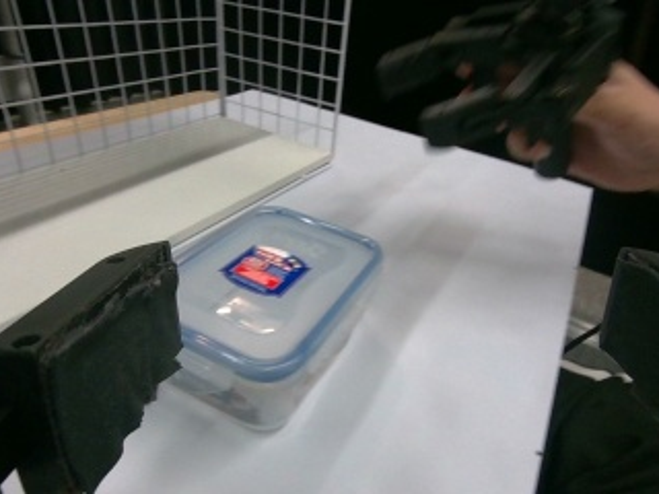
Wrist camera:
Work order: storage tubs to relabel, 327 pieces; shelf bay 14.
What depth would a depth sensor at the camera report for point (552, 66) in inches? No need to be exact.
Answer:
~9 inches
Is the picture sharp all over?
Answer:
No, it is somewhat blurry, especially the hand and black gripper at the upper right.
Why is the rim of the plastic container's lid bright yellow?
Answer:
It isn't yellow; it's blue.
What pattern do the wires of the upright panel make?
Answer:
A grid of squares or rectangles
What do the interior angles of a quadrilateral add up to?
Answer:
They add up to 360 degrees.
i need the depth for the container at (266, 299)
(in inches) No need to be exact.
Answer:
~8 inches
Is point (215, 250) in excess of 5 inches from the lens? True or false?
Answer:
True
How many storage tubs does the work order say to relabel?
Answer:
327 pieces
